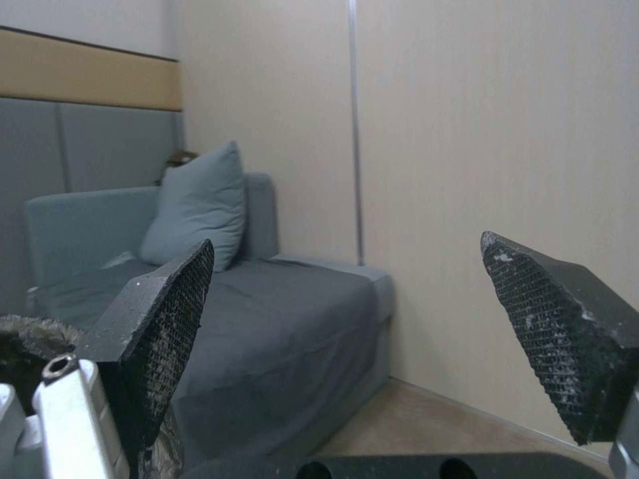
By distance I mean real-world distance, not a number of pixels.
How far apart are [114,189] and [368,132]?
1.11 meters

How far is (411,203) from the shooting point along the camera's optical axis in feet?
2.87

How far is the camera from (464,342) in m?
0.84

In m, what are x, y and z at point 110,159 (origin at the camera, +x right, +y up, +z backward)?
(-0.904, 0.264, -1.378)

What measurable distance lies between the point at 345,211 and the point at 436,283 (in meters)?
0.31

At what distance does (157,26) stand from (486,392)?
5.390 ft

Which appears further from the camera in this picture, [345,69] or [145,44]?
[145,44]

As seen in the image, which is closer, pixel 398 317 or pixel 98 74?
pixel 398 317

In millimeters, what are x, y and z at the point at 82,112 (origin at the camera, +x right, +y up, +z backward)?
(-974, 394, -1308)

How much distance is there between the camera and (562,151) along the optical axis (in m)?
0.65

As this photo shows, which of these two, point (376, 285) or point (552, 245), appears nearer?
point (552, 245)

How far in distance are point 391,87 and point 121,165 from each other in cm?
118.8

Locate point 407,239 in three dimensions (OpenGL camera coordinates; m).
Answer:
(0.238, 0.004, -0.895)

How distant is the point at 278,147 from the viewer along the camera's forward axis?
112.4 centimetres

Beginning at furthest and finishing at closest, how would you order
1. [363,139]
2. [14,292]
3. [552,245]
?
[14,292] > [363,139] > [552,245]

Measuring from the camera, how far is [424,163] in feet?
2.72

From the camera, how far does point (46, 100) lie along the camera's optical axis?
48.76 inches

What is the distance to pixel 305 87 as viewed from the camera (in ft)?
3.34

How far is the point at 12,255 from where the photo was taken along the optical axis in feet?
4.05

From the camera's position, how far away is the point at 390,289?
0.95 m

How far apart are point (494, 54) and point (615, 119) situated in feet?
0.78

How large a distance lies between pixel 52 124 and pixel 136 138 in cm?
29.0

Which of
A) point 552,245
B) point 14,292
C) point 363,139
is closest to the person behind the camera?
point 552,245
